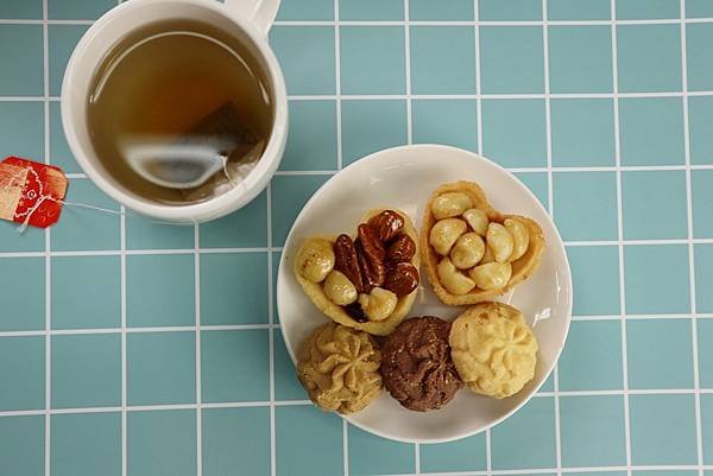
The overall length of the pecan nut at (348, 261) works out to 30 mm.
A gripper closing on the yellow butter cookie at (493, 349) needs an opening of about 48 mm.
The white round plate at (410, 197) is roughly 153 mm across.
